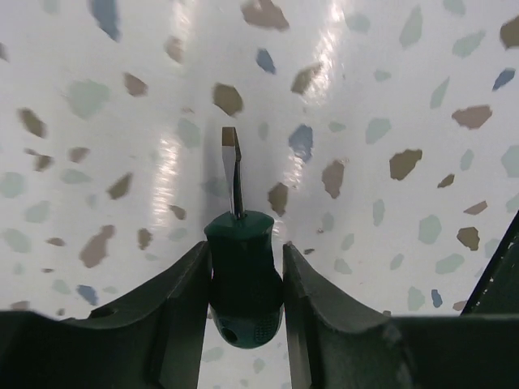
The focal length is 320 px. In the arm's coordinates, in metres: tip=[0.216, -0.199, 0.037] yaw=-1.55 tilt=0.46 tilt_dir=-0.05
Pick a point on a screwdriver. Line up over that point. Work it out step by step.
Screwdriver: pixel (246, 289)
Where the gripper would land: (247, 249)
Gap right in the picture ~ -0.001 m
Gap up in the picture ~ -0.007 m
Picture right, in the arm's axes = (cos(yaw), sin(yaw)) = (cos(-1.55), sin(-1.55)) = (0.021, -1.000)
Picture up, in the arm's axes = (-sin(yaw), cos(yaw)) = (1.000, 0.021)
Move = gap right * picture right + gap up * picture up = -0.001 * (0.021, -1.000) + (-0.007) * (1.000, 0.021) = (-0.007, 0.001) m
Target = tip + move = (0.216, -0.199) + (-0.007, 0.001) = (0.209, -0.198) m
Length of the move = sqrt((-0.007)**2 + 0.001**2) = 0.007 m
Lined up before moving (within 0.02 m)? 0.007 < 0.02, so yes
